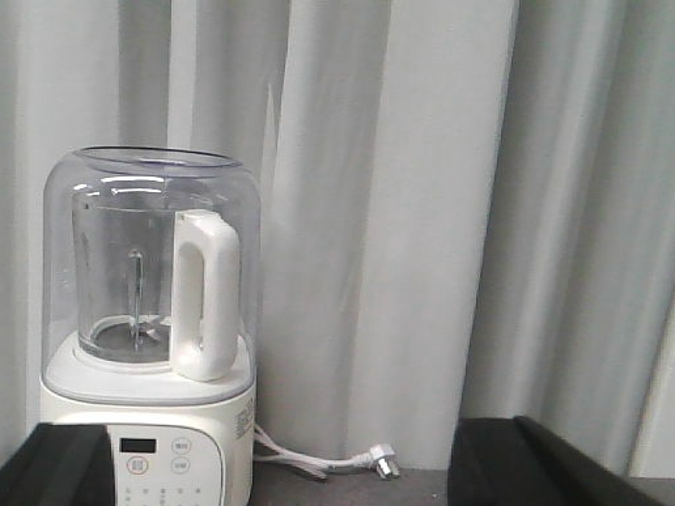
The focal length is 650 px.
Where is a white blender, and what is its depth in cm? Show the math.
Position in the image: (152, 229)
Edges: (43, 351), (253, 355)
Apparent size = sqrt((253 - 43)^2 + (355 - 351)^2) = 210 px
Actual size: about 19.9 cm
Depth = focal length * actual size / apparent size = 650 * 19.9 / 210 = 61.6 cm
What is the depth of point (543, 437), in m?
0.099
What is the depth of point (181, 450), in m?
0.556
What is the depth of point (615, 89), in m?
0.716
